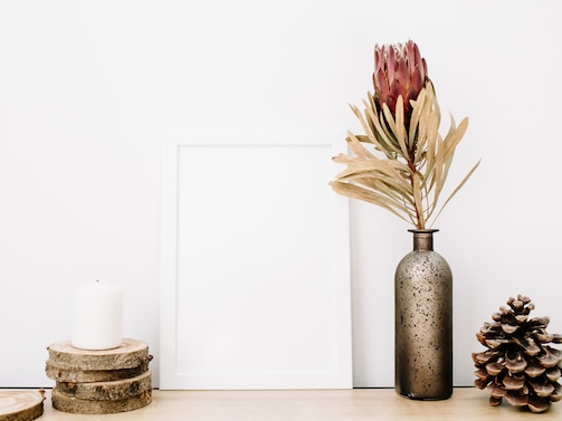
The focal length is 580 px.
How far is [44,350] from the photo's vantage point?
986mm

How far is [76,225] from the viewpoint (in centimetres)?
100

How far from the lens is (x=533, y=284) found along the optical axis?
1.04m

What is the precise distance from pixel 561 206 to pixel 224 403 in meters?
0.68

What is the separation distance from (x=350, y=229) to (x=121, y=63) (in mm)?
500

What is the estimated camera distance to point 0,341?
984 millimetres

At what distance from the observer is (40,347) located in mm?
987

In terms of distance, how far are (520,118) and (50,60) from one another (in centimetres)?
84

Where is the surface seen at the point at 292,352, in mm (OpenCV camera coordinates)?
(19, 240, 982)

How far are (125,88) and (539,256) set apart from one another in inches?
31.0

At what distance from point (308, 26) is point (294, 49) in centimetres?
5

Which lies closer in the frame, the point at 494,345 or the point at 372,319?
the point at 494,345

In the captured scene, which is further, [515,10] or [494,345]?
[515,10]

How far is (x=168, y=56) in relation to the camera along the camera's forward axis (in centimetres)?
102

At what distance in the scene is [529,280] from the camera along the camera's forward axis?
104cm

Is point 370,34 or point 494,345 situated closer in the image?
point 494,345

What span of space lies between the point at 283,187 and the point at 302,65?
222 millimetres

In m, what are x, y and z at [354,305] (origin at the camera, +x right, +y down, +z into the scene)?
(0.13, 0.17, 1.02)

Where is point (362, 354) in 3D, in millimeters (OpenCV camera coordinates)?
(141, 250, 1014)

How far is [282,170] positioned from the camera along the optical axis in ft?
3.32

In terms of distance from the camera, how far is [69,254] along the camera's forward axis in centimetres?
100
